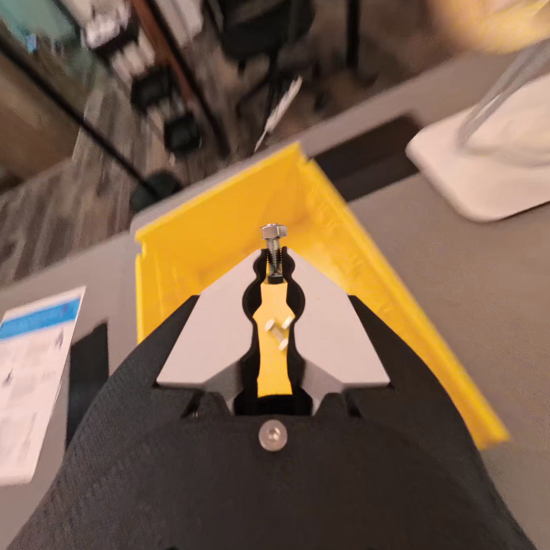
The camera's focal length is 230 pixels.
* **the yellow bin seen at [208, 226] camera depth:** 29.2cm
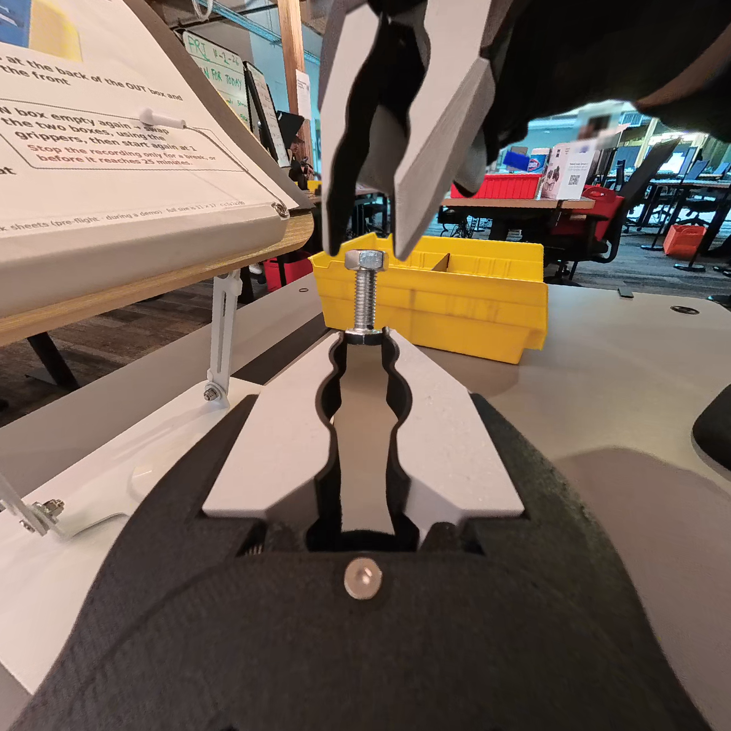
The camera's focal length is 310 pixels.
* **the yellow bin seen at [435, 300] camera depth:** 35.8cm
